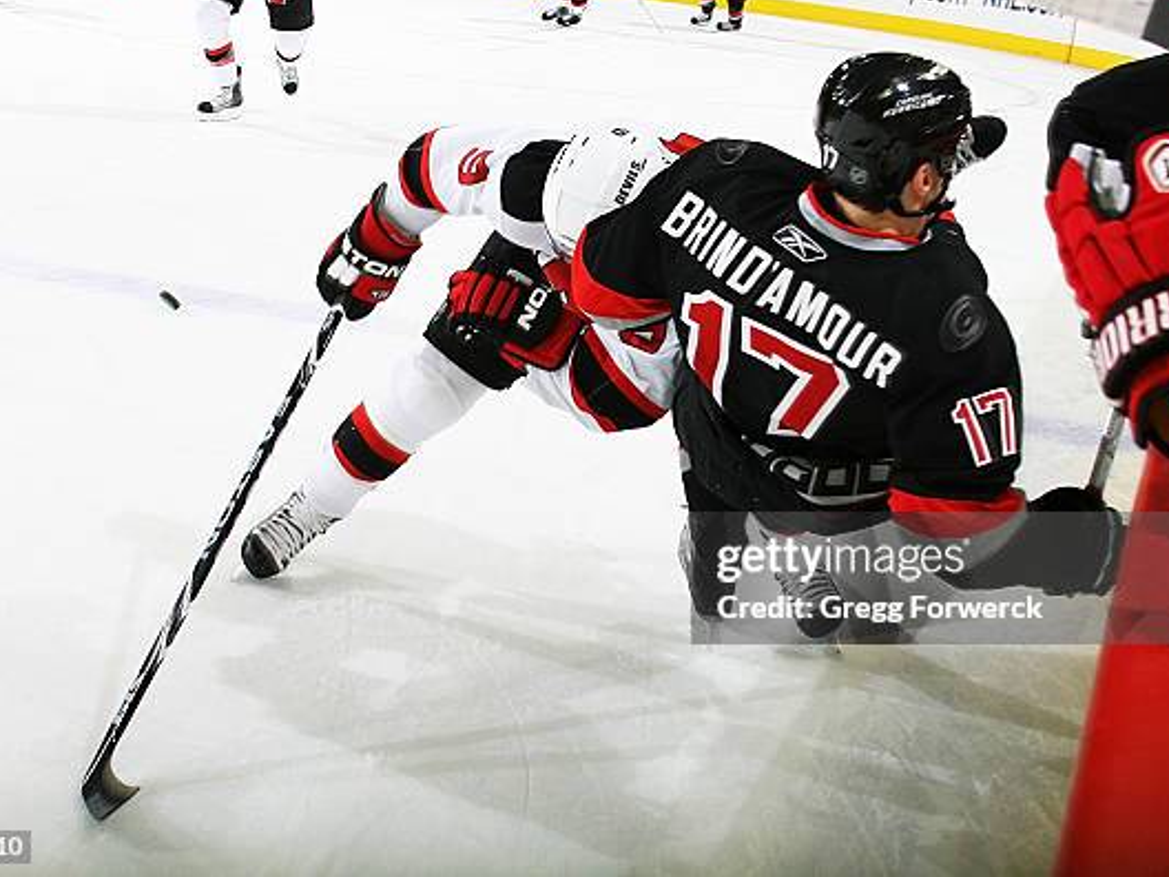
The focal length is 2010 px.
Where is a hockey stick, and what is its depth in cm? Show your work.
Pixel: (100, 767)
Edges: (87, 807), (335, 306)
Span in the image = sqrt((335 - 87)^2 + (807 - 306)^2) = 559 px
Real span ≈ 101.8 cm
Distance = focal length * real span / span in the image = 2010 * 101.8 / 559 = 366.0 cm
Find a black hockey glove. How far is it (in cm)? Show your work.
Pixel: (512, 315)
Edges: (450, 284), (572, 344)
Span in the image = sqrt((572 - 450)^2 + (344 - 284)^2) = 136 px
Real span ≈ 27.8 cm
Distance = focal length * real span / span in the image = 2010 * 27.8 / 136 = 410.9 cm
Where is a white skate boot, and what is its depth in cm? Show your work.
Pixel: (282, 537)
Edges: (246, 568), (315, 510)
Span in the image = sqrt((315 - 246)^2 + (568 - 510)^2) = 90 px
Real span ≈ 19.3 cm
Distance = focal length * real span / span in the image = 2010 * 19.3 / 90 = 431.0 cm
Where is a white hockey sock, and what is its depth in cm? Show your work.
Pixel: (390, 428)
Edges: (311, 506), (457, 366)
Span in the image = sqrt((457 - 311)^2 + (506 - 366)^2) = 202 px
Real span ≈ 42.7 cm
Distance = focal length * real span / span in the image = 2010 * 42.7 / 202 = 424.9 cm
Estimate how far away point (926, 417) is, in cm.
333.5
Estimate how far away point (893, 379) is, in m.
3.37
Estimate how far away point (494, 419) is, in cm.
523.9
